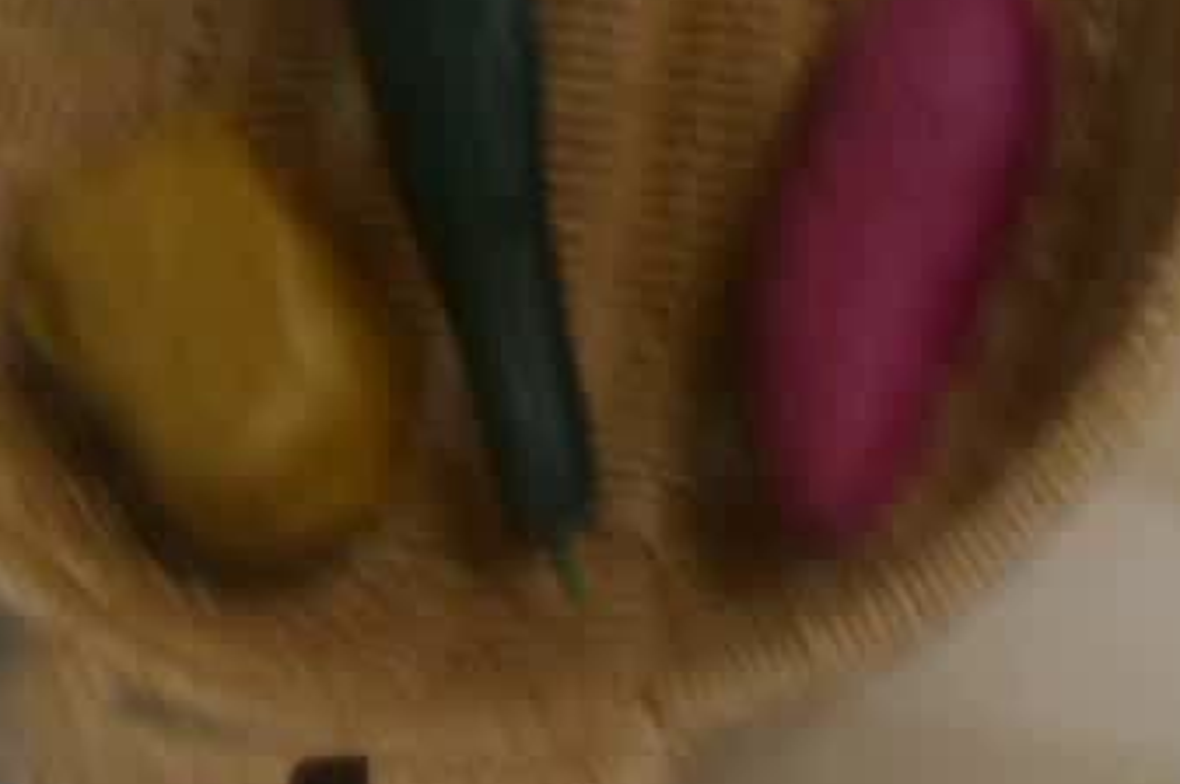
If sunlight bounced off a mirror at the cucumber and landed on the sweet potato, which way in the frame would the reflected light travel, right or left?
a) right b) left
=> a)
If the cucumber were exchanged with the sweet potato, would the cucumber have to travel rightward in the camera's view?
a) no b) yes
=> b)
